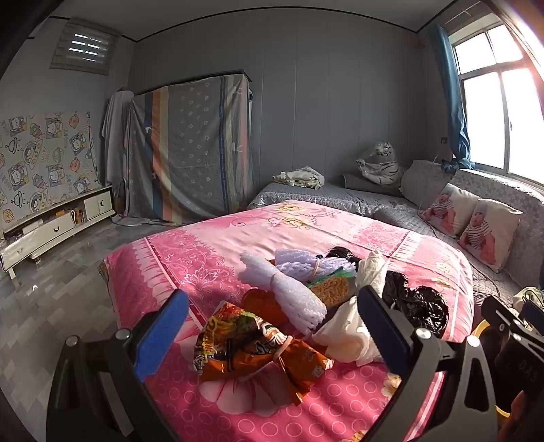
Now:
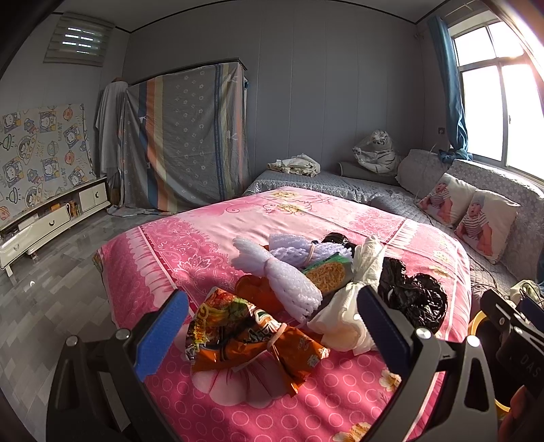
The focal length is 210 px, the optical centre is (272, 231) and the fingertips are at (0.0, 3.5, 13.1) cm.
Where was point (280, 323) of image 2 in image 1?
[286, 336]
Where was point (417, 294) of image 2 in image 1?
[418, 307]
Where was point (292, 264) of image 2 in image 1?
[297, 278]
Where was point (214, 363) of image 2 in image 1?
[222, 373]
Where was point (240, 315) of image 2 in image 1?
[248, 327]
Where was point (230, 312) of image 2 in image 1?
[238, 325]
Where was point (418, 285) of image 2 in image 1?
[420, 298]
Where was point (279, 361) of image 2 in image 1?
[284, 372]
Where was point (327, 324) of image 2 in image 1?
[331, 337]
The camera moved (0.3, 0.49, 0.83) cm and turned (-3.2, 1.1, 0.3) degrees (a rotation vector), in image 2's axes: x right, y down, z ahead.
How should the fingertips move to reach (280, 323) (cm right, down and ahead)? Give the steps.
In image 1: (286, 336)
Lens distortion: small
With the camera's turn undone = (286, 336) rotated by (3.2, -1.1, -0.3) degrees = (282, 322)
Parallax in x = 282 - 280 = 2 px, too small to triangulate
Depth by eye ≈ 18.2 cm
Right of the camera ≈ 0.8 cm
Down from the camera ≈ 8.6 cm
From the fingertips = (right, down, depth) - fingertips = (0.8, 8.6, 18.2) - (0.0, 3.5, 13.1) = (0.8, 5.1, 5.1) cm
Between the fingers? no
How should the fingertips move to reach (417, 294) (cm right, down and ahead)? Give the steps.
In image 1: (418, 307)
Lens distortion: too large to triangulate
Depth by eye ≈ 20.3 cm
Right of the camera ≈ 17.7 cm
Down from the camera ≈ 7.8 cm
From the fingertips = (right, down, depth) - fingertips = (17.7, 7.8, 20.3) - (0.0, 3.5, 13.1) = (17.7, 4.3, 7.2) cm
Between the fingers? no
